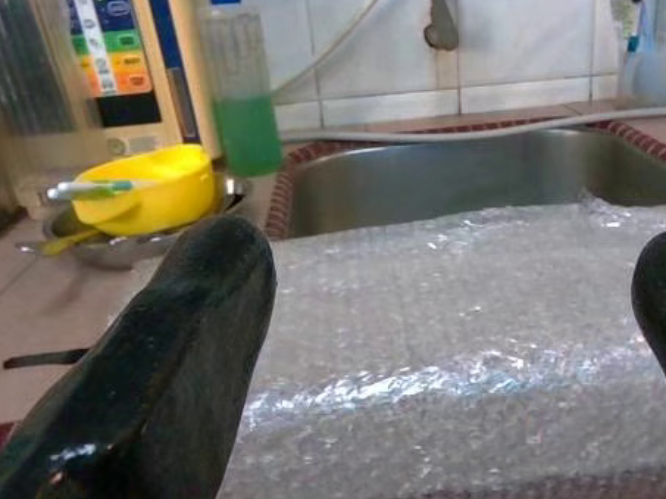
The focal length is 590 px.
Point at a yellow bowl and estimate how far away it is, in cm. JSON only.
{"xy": [178, 197], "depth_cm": 47.0}
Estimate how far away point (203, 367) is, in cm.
7.1
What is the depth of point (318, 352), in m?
0.311
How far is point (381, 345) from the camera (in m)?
0.312
